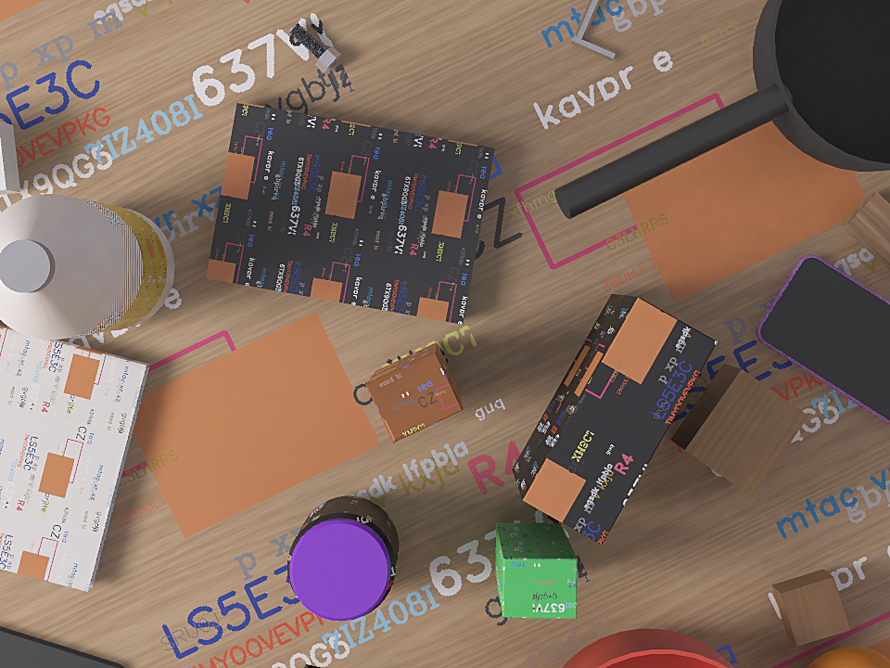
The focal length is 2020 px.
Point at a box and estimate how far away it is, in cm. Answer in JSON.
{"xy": [610, 415], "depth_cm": 125.2}
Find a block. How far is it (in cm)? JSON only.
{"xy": [739, 428], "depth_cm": 136.8}
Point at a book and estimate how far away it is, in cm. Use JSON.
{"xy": [349, 212], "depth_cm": 142.8}
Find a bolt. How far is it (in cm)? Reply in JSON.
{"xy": [316, 48], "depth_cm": 143.5}
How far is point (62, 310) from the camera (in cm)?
119.1
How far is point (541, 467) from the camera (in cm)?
125.3
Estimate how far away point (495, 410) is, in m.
1.455
